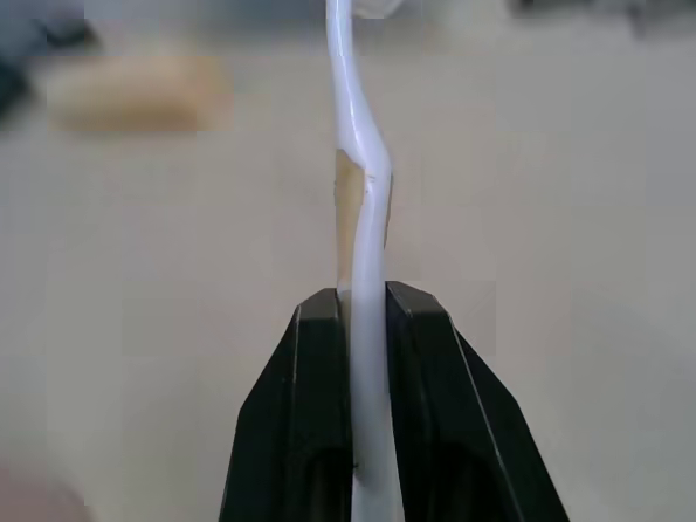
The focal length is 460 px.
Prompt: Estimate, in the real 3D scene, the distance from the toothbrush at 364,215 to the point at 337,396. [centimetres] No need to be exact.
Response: Approximately 4 centimetres.

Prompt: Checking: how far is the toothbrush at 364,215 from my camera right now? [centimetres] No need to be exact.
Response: Approximately 9 centimetres.

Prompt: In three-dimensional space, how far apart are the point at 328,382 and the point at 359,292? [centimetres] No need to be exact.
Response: Approximately 2 centimetres.

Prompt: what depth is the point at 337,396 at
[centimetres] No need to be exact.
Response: Approximately 6 centimetres.

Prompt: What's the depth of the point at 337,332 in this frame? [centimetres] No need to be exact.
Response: Approximately 7 centimetres.

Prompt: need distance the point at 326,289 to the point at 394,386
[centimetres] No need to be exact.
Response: Approximately 2 centimetres.

